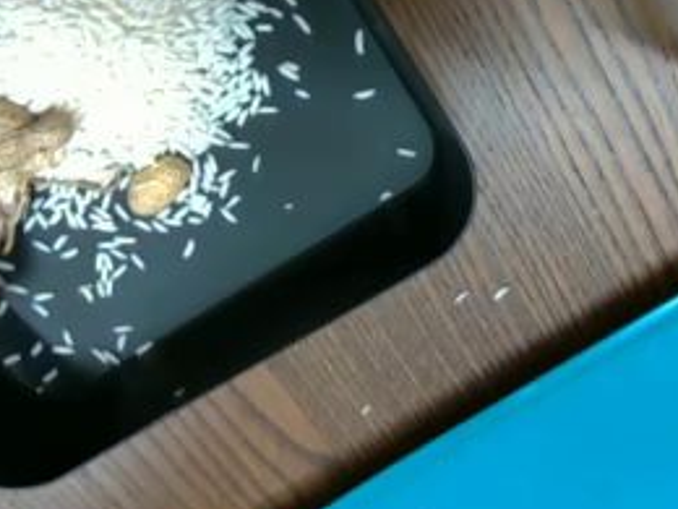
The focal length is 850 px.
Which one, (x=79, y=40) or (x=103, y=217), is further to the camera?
(x=103, y=217)

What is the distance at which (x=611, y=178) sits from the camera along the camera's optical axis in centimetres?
27.3

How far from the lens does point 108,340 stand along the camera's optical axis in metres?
0.305

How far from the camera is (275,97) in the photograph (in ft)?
0.877

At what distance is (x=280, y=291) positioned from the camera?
29.0 centimetres

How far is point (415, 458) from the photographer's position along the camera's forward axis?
12.01 inches

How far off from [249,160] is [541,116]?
0.093m

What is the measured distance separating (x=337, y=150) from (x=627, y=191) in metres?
0.096

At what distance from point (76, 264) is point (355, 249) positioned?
90 mm

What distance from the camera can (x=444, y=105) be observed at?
268 millimetres

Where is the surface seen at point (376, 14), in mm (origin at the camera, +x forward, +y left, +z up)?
(251, -12, 69)

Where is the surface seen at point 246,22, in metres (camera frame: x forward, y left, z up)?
(0.258, 0.025, 0.067)

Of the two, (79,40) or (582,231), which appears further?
(582,231)

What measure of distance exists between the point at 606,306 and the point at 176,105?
0.156 meters

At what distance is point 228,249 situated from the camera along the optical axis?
0.948 feet

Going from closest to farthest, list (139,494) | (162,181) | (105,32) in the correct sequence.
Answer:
(105,32), (162,181), (139,494)

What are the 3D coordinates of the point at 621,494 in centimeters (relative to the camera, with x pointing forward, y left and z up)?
(31.9, -11.2, -9.6)

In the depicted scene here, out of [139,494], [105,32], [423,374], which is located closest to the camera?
[105,32]

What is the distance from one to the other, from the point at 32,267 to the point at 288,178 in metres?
0.088

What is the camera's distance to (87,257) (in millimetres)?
292

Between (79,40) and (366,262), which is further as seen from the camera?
(366,262)

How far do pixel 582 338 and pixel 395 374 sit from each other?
6.9 cm

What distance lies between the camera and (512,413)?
30.7 centimetres
